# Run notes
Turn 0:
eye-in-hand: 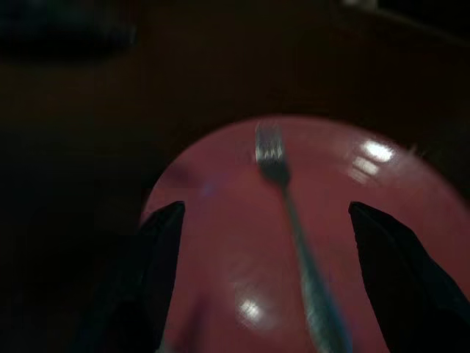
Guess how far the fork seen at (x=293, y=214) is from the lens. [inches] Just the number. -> 7.8
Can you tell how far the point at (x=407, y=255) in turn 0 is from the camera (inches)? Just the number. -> 2.9
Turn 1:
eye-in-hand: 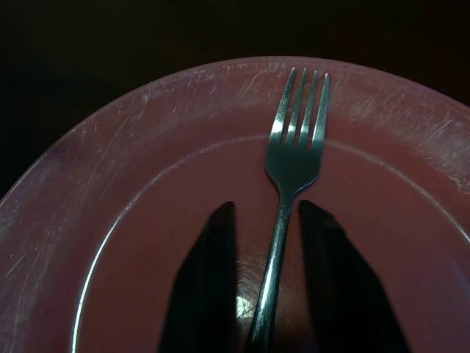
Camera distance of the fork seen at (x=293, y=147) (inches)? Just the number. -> 4.7
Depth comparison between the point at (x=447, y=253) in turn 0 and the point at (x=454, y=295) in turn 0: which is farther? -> point at (x=447, y=253) in turn 0
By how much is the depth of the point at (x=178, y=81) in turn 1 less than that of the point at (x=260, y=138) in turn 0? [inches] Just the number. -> 4.1
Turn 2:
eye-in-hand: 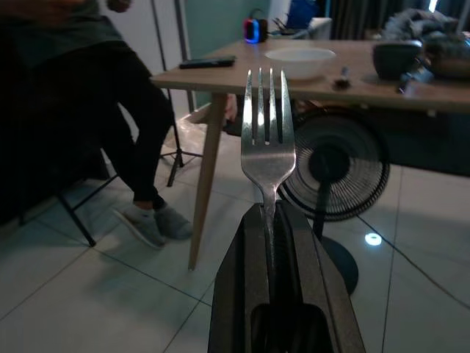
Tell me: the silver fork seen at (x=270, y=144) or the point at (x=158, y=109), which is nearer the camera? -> silver fork seen at (x=270, y=144)
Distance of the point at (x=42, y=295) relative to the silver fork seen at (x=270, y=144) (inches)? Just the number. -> 47.8
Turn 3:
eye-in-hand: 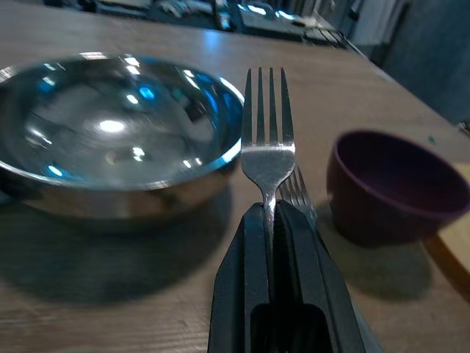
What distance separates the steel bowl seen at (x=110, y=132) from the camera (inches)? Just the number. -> 9.4
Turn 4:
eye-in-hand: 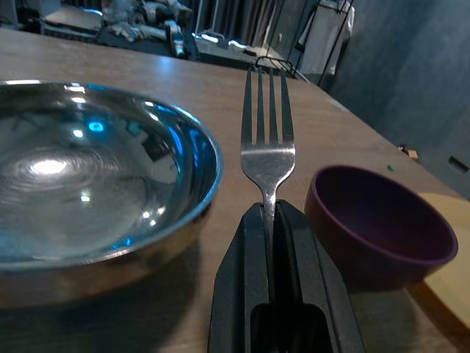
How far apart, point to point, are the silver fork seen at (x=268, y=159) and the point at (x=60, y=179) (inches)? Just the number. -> 6.4
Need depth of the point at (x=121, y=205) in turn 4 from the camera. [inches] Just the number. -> 8.2
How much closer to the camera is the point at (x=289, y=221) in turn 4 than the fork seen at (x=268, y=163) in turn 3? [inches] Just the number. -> 1.4
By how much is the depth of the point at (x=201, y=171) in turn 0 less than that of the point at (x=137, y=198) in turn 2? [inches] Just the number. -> 36.4
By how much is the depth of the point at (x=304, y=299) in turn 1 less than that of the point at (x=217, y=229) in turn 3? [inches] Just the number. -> 4.5
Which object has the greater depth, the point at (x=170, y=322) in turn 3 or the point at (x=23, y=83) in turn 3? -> point at (x=23, y=83) in turn 3
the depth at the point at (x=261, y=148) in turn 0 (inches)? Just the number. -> 9.0
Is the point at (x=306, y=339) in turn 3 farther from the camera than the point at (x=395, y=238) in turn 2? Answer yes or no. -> No
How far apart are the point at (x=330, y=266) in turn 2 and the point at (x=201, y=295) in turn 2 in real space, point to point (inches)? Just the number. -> 40.0
